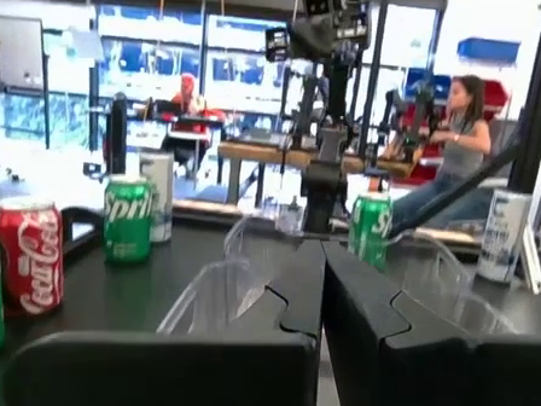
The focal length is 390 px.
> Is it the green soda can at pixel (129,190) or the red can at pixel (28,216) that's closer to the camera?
The red can
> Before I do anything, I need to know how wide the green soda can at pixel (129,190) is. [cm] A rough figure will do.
7 cm
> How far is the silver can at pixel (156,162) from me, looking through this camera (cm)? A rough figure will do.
66 cm
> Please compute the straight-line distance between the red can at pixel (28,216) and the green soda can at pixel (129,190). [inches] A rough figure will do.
7 in
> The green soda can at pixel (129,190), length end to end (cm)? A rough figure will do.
14 cm
